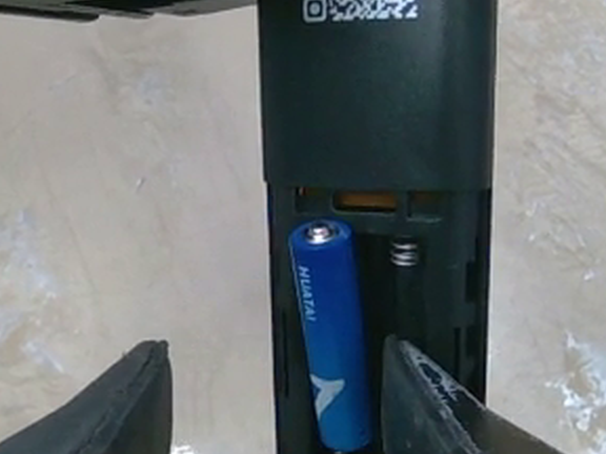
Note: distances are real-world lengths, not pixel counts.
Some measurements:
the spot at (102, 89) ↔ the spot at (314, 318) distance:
37 cm
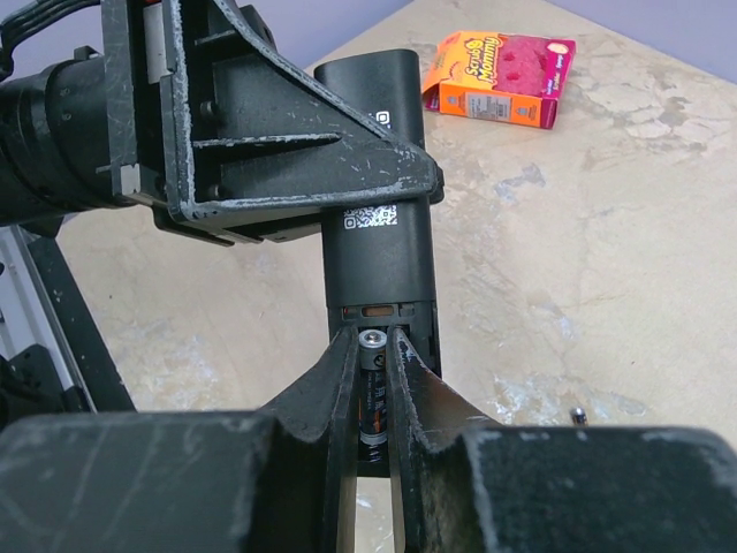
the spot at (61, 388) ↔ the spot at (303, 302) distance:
25 cm
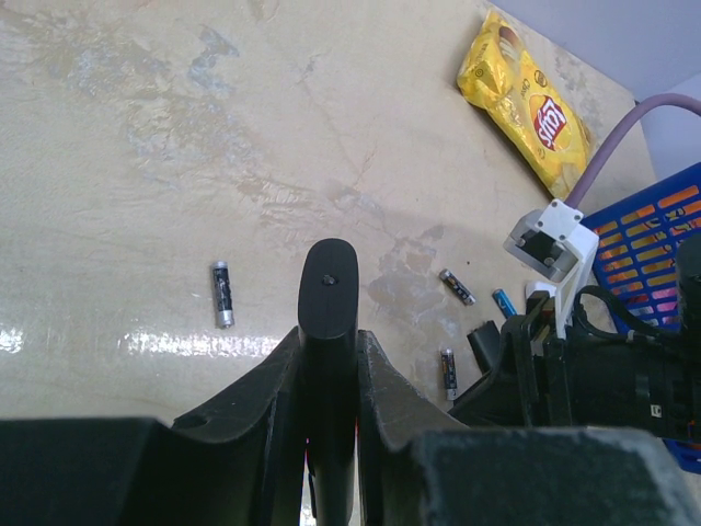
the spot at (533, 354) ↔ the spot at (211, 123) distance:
27 cm
